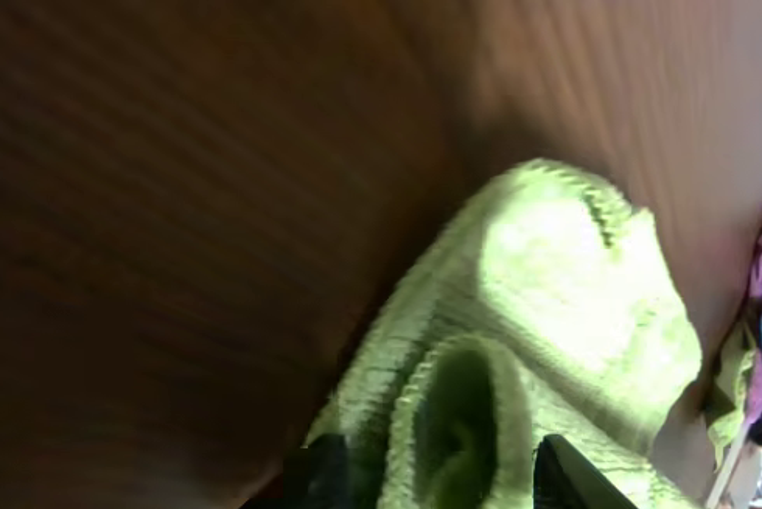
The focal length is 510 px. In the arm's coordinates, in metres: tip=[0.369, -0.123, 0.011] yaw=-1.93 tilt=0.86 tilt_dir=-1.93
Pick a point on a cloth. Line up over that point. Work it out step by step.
Cloth: at (537, 280)
Spot straight below the gripper: (369, 418)
Offset right in the picture ≈ 0.064 m
Offset up in the picture ≈ 0.008 m
Picture right, in the arm's axes = (cos(yaw), sin(yaw)) = (cos(-1.93), sin(-1.93)) = (-0.352, -0.936)
Picture up, in the arm's axes = (-sin(yaw), cos(yaw)) = (0.936, -0.352)
Move = offset right × picture right + offset up × picture up = 0.064 × (-0.352, -0.936) + 0.008 × (0.936, -0.352) = (-0.015, -0.063) m
Target = tip + move = (0.369, -0.123) + (-0.015, -0.063) = (0.354, -0.186) m
Length of the move = √((-0.015)² + (-0.063)²) = 0.065 m
Lined up to begin with (within 0.02 m)? 0.065 ≥ 0.02, so no
